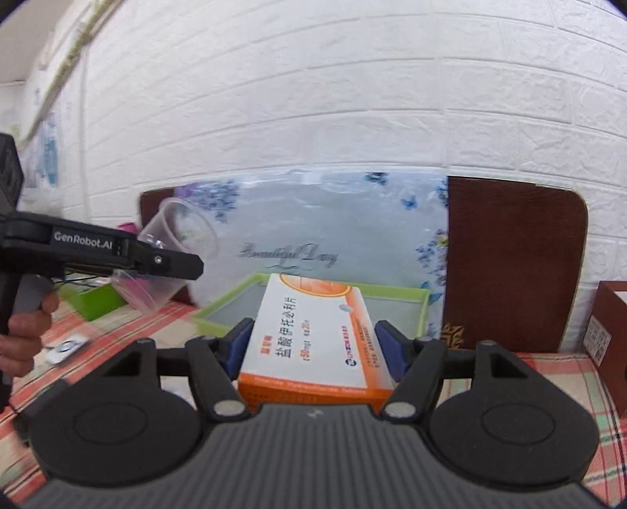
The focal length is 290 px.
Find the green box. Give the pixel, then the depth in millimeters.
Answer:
[392,292], 393 millimeters

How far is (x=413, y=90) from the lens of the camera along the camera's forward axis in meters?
0.33

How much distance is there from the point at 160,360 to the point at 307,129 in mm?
400

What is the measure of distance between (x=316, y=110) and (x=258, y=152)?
12.0 centimetres

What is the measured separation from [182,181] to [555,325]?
2.314 feet

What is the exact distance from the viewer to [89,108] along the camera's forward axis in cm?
64.8

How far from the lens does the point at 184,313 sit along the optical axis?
21.68 inches

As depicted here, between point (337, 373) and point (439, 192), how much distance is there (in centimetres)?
30.8

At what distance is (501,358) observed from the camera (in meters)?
0.07

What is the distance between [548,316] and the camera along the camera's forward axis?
310 mm

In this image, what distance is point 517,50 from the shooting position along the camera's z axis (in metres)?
0.25

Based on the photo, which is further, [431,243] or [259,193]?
[259,193]

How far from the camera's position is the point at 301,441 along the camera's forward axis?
0.05 m

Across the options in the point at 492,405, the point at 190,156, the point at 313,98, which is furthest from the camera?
the point at 190,156

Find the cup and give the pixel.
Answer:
(176,235)

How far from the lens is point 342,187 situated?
39.0 cm

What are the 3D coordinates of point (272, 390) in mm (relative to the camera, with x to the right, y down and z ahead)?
(-14, 46, 89)

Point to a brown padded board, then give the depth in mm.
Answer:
(510, 255), 320 mm

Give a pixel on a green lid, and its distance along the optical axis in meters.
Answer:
[90, 300], 0.506 meters

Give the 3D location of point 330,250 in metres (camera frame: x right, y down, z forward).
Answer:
(0.025, -0.004, 0.423)

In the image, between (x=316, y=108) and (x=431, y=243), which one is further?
(x=316, y=108)

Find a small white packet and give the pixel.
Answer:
(67, 349)
